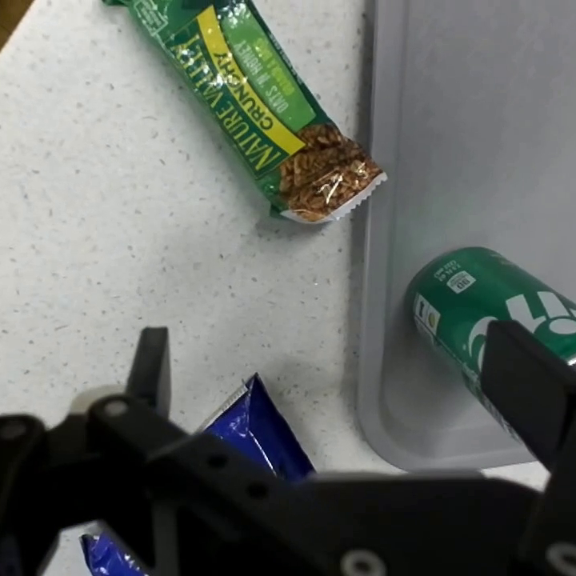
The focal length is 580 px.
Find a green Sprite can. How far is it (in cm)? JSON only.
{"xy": [470, 290], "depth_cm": 26.3}
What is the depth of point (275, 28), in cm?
25.2
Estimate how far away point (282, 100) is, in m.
0.237
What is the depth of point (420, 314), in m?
0.294
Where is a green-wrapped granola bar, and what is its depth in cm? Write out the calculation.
Position in the image: (317, 174)
Edges: (213, 116), (286, 58)
Span in the image = sqrt((286 - 213)^2 + (116 - 58)^2) = 93 px
Actual span: about 3.7 cm
Depth = focal length * actual span / span in the image = 580 * 3.7 / 93 = 23.1 cm
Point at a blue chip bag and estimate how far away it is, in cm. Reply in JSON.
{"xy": [249, 425], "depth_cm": 30.3}
